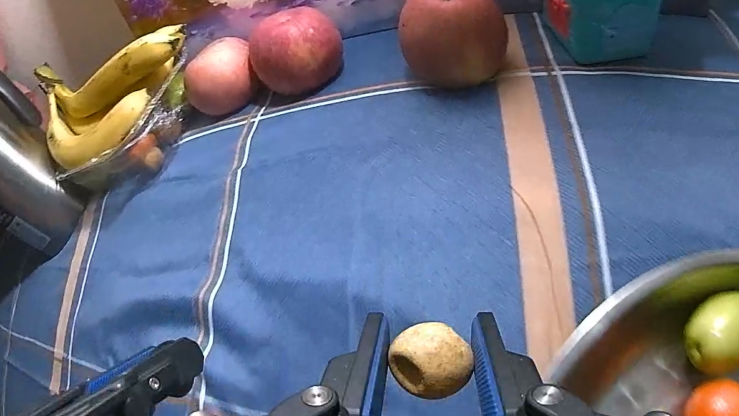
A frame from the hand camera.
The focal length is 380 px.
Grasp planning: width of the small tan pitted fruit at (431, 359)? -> 2.5 cm.
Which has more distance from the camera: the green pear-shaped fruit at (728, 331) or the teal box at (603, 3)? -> The teal box.
